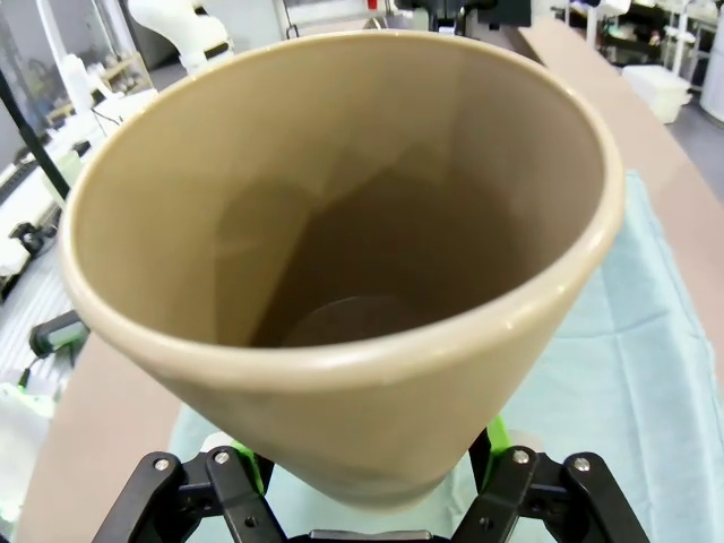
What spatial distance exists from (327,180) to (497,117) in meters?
0.056

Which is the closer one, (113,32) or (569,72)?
(569,72)

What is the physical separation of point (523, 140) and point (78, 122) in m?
1.407

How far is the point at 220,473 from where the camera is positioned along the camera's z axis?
89 mm

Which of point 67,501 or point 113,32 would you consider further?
point 113,32

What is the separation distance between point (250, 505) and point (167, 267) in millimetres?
60

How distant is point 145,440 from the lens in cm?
23.5

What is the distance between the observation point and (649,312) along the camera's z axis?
0.217 meters

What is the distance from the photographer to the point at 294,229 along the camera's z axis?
131 millimetres

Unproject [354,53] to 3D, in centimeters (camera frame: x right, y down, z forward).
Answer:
(-0.4, -6.2, 10.1)

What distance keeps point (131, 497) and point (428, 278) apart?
0.112m

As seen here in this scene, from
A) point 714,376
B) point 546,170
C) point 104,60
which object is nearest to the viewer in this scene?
point 546,170

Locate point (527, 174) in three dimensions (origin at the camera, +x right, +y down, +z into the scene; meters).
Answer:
(0.038, -0.025, 0.089)

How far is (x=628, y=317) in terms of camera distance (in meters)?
0.224

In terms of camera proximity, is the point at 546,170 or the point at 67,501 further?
the point at 67,501

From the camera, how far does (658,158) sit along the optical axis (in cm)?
34.8

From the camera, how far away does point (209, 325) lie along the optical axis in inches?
4.34

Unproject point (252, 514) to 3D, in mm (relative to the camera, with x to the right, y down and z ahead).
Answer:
(-25, 51, 77)

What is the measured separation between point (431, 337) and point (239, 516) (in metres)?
0.065

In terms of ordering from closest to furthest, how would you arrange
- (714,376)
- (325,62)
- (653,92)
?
(325,62) < (714,376) < (653,92)

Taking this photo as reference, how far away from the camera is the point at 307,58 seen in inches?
3.96

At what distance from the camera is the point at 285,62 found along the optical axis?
10.0 cm

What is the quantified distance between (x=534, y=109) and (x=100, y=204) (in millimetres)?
95
